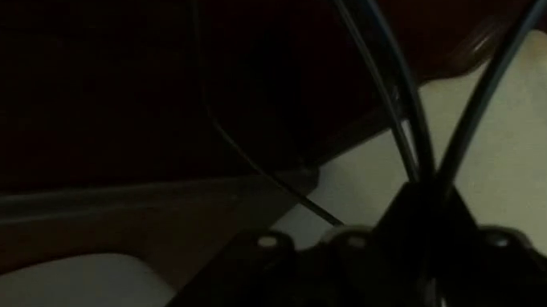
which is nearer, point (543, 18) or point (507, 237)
Point (507, 237).
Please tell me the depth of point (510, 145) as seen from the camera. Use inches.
~12.8 inches.
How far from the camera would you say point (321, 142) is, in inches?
~16.3 inches.
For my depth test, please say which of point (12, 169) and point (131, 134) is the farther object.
Point (131, 134).
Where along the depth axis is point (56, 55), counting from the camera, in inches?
~14.5 inches.
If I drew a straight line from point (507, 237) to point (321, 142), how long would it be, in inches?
~11.4 inches.
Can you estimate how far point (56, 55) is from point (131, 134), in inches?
~2.7 inches.
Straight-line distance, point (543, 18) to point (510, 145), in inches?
~2.9 inches.
